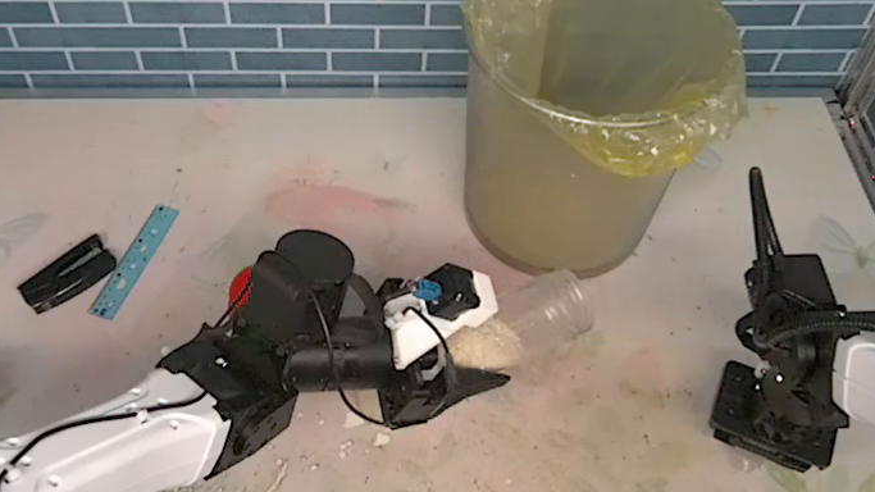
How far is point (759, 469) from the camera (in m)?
0.921
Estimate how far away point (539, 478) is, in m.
0.912
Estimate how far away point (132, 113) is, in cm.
122.7
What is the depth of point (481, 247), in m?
1.087
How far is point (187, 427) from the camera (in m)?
0.581
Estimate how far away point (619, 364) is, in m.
0.989
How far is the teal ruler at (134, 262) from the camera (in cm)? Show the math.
Real size ≈ 15.5 cm
Edge pixels: (100, 318), (168, 205)
Apparent size = sqrt((168 - 100)^2 + (318 - 205)^2) = 132 px
Focal length ≈ 940 px
Distance = focal length * real size / apparent size = 940 * 15.5 / 132 = 110.4 cm
